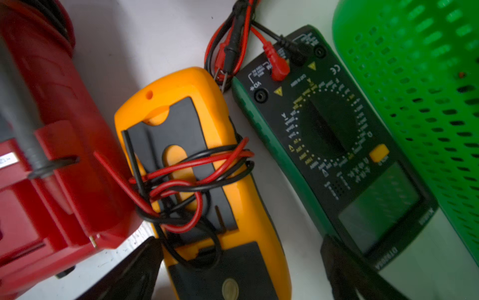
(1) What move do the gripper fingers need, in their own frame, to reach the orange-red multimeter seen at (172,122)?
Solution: Left 3.7 centimeters; up 6.0 centimeters; forward 2.3 centimeters.
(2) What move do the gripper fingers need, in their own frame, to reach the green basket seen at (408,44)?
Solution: Right 9.5 centimeters; up 9.5 centimeters; forward 4.9 centimeters.
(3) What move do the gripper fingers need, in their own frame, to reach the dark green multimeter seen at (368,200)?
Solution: Right 8.8 centimeters; up 0.6 centimeters; forward 2.8 centimeters.
